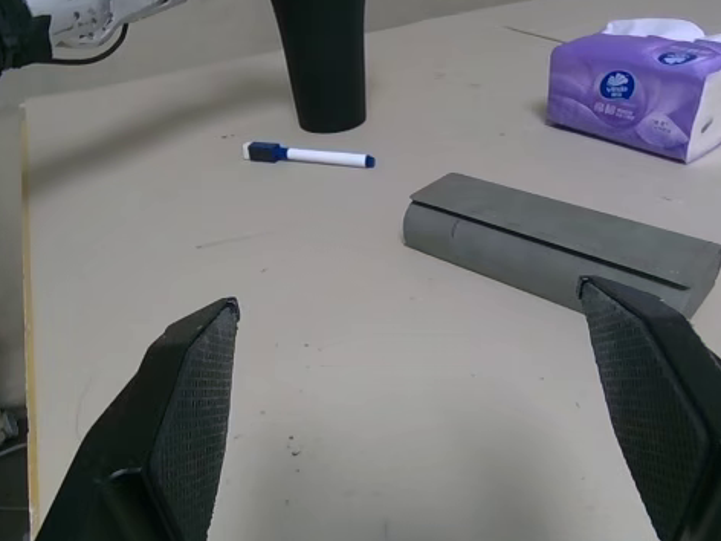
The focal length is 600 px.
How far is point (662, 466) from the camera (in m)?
0.093
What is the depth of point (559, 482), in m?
0.215
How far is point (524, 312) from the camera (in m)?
0.296
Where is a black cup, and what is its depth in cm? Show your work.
Position in the image: (320, 11)
Opposite edges: (284, 52), (364, 52)
Size in the image = 364 - 284 = 80 px
Real size ≈ 6.5 cm
Distance from the camera = focal length * real size / size in the image = 600 * 6.5 / 80 = 48.8 cm
